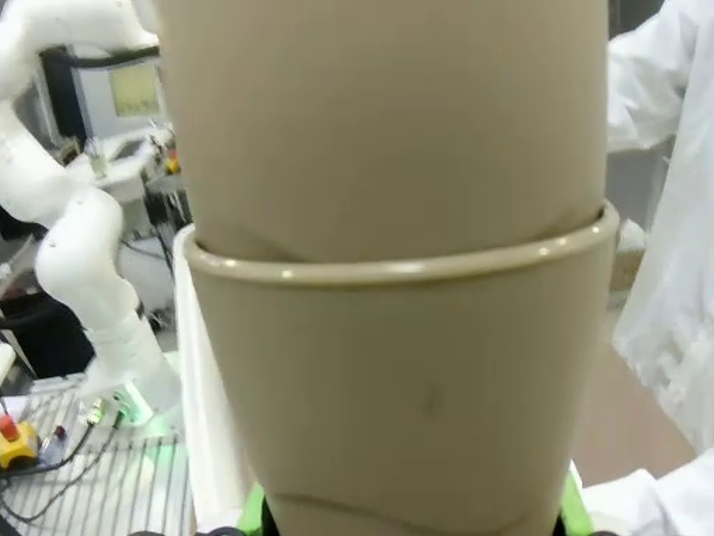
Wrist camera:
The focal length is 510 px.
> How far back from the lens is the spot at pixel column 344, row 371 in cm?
6.3
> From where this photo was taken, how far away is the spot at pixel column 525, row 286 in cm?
5.9
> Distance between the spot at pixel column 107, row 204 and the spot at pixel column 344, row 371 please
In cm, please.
82.0
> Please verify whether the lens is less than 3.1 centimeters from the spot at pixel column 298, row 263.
Nope
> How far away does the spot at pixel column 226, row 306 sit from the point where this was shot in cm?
6.7
